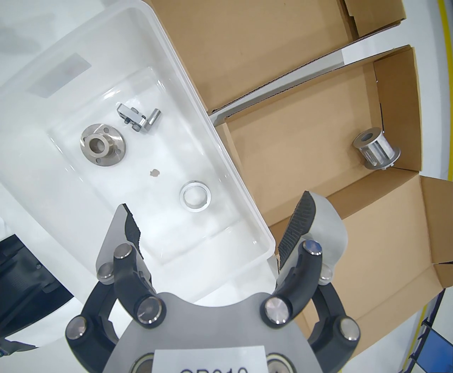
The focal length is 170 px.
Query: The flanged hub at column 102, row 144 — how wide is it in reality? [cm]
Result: Best guess: 5.6cm.
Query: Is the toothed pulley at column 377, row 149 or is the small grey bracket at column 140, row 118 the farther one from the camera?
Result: My answer is the toothed pulley.
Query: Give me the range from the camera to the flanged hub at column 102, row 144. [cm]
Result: I'd say 21.8cm.
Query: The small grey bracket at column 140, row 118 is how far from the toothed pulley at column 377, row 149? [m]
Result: Straight line: 0.369m.
